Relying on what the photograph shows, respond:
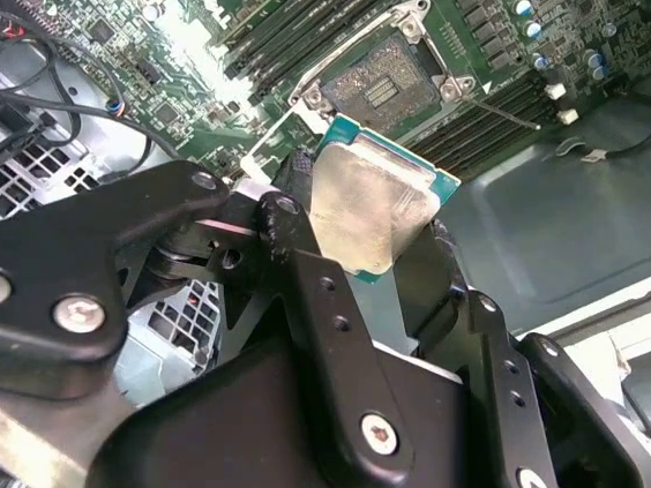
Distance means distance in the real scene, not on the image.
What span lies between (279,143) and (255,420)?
26.6 cm

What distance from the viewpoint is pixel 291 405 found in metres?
0.068

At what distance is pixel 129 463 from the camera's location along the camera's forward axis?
52 millimetres

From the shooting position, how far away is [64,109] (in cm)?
28.1

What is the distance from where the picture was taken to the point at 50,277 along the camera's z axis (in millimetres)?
63

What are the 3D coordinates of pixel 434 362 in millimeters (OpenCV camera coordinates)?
(27, 29, 112)

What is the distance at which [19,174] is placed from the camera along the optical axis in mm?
287

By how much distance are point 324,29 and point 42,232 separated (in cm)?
23.6

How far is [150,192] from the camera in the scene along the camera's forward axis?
0.301 feet

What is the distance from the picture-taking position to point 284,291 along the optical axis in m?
0.087

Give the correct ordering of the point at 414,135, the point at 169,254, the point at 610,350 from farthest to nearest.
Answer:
the point at 610,350 > the point at 414,135 > the point at 169,254

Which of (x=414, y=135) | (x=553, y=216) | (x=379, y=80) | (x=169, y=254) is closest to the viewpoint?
(x=169, y=254)

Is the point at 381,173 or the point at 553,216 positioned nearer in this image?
the point at 381,173

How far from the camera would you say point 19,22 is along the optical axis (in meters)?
0.264

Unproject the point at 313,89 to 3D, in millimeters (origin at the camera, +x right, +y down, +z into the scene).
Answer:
(-7, -96, 283)

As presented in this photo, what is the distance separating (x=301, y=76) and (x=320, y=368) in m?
0.248

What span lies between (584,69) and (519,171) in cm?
7.1

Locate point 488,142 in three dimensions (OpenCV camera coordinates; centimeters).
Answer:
(11.0, -6.8, 30.4)

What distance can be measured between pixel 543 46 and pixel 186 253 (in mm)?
260

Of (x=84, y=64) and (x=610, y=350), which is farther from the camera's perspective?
(x=610, y=350)

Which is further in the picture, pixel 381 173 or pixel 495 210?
pixel 495 210

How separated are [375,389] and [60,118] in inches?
13.14

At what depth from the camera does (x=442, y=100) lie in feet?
0.944
